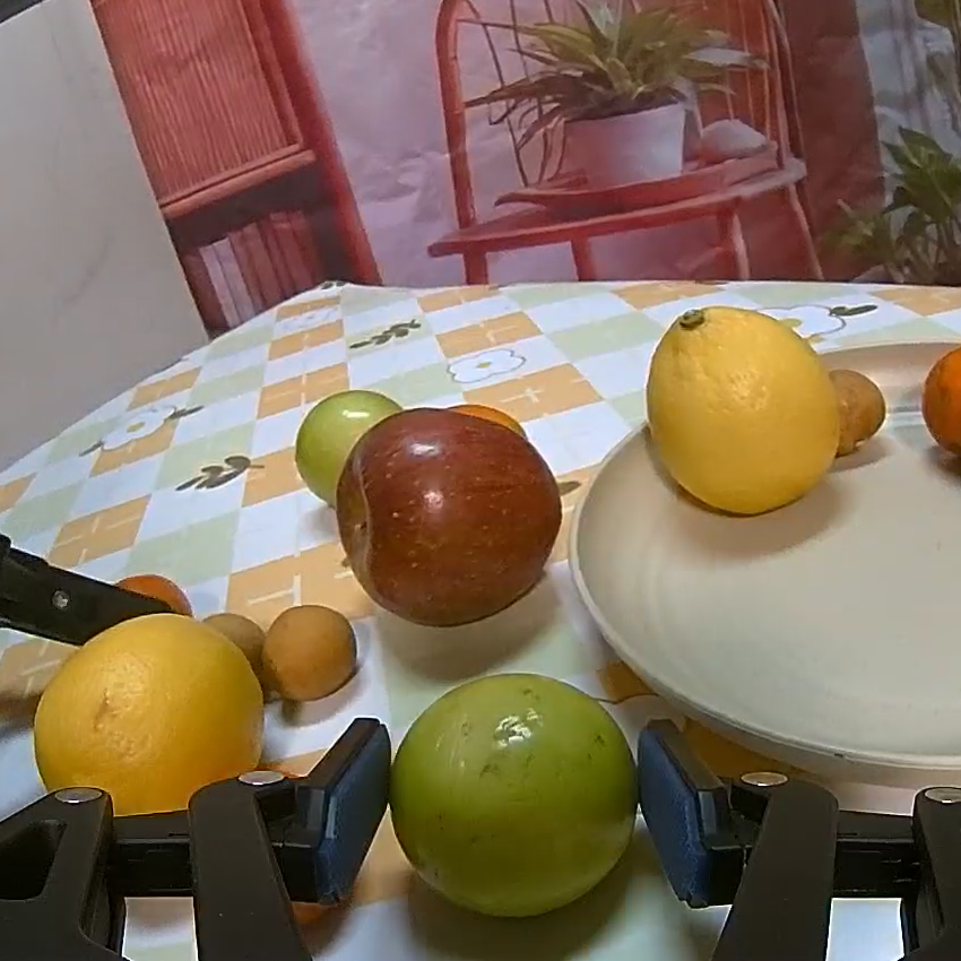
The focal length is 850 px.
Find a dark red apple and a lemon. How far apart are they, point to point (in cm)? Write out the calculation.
Dark red apple: at (449, 502), depth ~ 21.6 cm
Lemon: at (744, 421), depth ~ 22.0 cm
Offset across the image ~ 8.2 cm
Depth offset = 22.0 - 21.6 = 0.4 cm
Straight-line distance = sqrt(offset across the image**2 + depth offset**2) = sqrt(8.2**2 + 0.4**2) = 8.2 cm
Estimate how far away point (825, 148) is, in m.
0.899
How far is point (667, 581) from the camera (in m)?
0.230
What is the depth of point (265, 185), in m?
0.833
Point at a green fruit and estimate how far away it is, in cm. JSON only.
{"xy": [511, 778], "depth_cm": 12.6}
